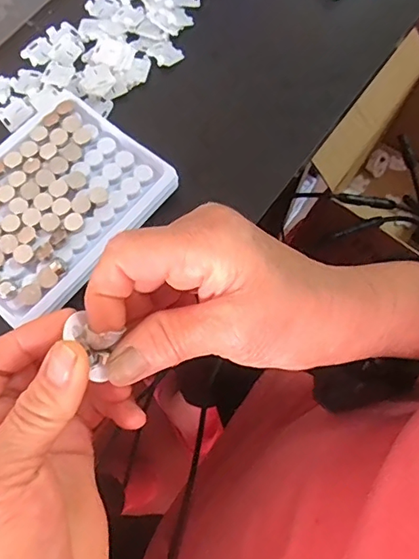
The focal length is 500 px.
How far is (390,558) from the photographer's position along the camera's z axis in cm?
20.6

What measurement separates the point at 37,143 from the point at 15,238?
6.4 cm

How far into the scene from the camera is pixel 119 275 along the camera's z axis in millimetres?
214

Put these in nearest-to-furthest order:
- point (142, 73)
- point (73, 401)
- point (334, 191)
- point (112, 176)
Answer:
point (73, 401) < point (112, 176) < point (142, 73) < point (334, 191)

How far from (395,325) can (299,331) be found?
56 millimetres

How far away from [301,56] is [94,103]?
0.486ft

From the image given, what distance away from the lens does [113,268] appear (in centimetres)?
21.3

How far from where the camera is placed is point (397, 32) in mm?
361

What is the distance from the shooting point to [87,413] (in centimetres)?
25.5

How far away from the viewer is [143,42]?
0.353 m

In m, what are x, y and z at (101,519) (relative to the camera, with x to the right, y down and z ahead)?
(-0.049, 0.109, 0.230)

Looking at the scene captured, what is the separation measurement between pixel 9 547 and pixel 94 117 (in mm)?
240

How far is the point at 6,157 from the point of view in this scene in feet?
0.975

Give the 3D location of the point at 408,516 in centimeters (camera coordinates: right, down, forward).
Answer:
(8.1, 9.6, 21.2)

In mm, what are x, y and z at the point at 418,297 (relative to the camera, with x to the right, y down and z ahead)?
(100, 8, 248)

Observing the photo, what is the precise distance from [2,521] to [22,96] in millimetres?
264

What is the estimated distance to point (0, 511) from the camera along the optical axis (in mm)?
184

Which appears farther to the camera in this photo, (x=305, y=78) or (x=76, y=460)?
(x=305, y=78)

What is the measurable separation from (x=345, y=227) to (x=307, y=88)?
189 millimetres

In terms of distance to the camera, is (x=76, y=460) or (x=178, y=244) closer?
(x=178, y=244)

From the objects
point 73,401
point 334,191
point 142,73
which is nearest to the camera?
point 73,401

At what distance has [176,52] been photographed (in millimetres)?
349
